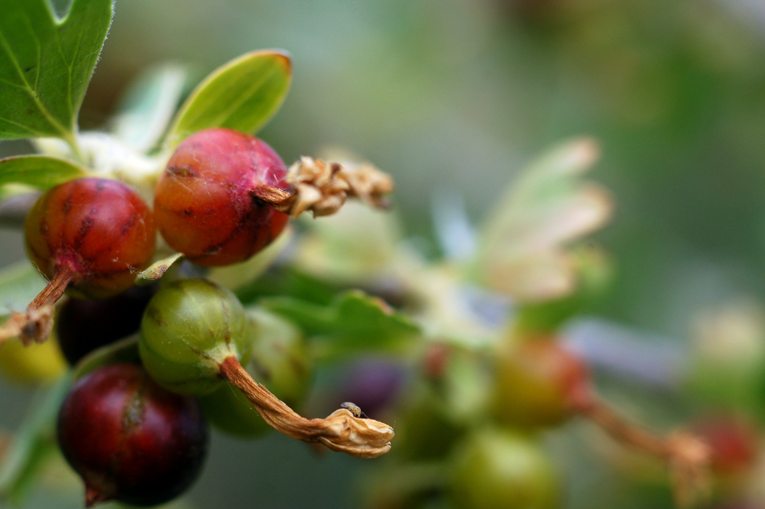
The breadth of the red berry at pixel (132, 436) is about 10 mm.
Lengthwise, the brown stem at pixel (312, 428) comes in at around 12 mm.
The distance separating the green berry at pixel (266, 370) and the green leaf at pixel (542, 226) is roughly 35 mm.
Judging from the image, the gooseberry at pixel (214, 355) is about 18 mm long.
